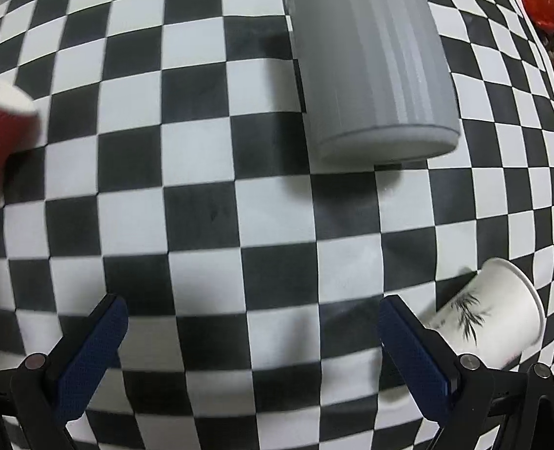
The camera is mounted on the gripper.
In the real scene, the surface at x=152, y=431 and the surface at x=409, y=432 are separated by 21.1 centimeters, point to point.
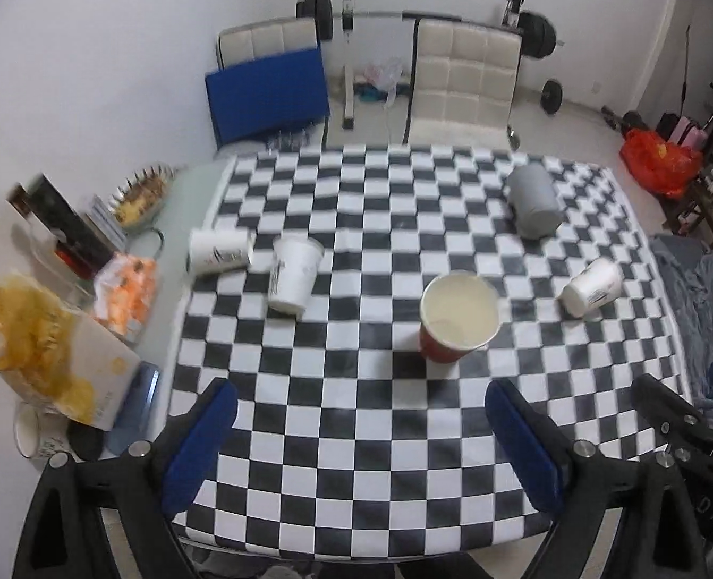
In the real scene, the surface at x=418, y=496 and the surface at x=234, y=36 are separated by 150.6 centimeters, point to point.
